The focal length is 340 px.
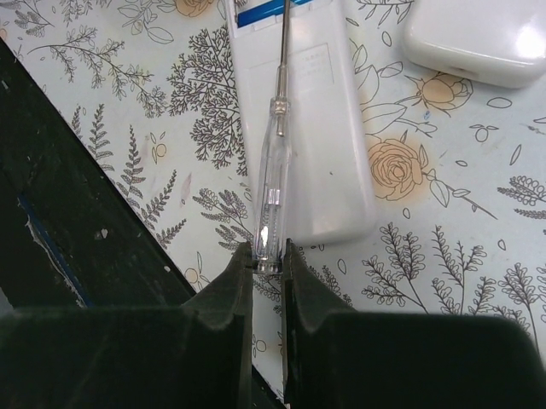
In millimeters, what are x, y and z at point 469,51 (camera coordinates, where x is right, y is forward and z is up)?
(72, 121, 57)

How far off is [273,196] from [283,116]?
35 millimetres

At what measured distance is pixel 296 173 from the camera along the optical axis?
14.6 centimetres

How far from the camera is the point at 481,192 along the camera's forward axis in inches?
5.29

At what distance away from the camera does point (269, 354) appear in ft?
0.541

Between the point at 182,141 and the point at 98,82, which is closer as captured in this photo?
the point at 182,141

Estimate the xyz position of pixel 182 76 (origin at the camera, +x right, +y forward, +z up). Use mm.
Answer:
(-51, 188, 74)

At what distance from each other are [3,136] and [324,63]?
9.64 inches

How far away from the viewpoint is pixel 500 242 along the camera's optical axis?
13.2 cm

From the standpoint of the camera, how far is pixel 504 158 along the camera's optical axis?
0.433 ft

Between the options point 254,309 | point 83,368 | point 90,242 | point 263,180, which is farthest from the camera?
point 90,242

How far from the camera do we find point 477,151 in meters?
0.135

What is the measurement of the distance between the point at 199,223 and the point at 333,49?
0.353 feet

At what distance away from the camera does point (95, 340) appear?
0.106 feet

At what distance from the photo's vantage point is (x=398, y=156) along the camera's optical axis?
0.146 metres

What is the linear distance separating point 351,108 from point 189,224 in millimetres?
103

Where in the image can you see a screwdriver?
[271, 187]

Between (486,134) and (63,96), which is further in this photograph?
(63,96)
